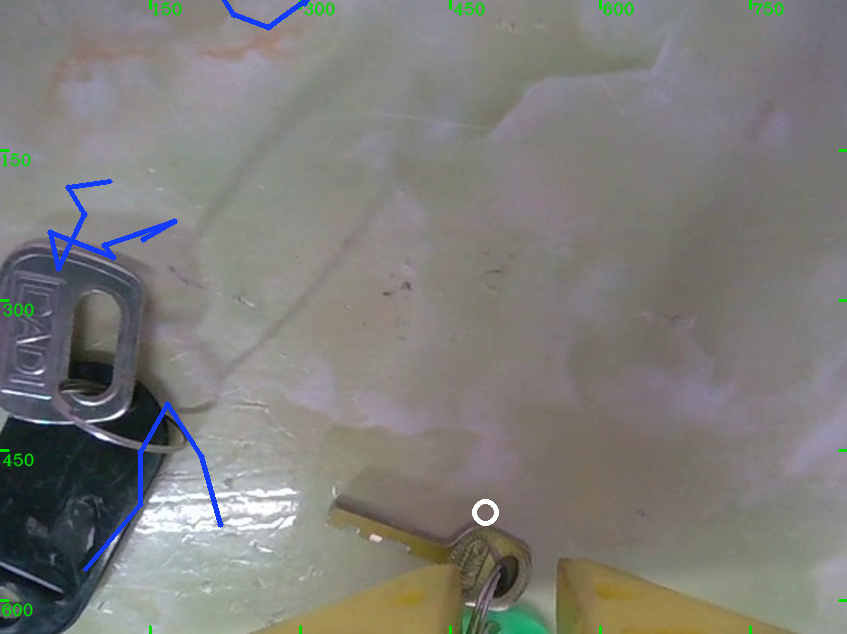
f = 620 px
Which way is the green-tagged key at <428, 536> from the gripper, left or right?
left
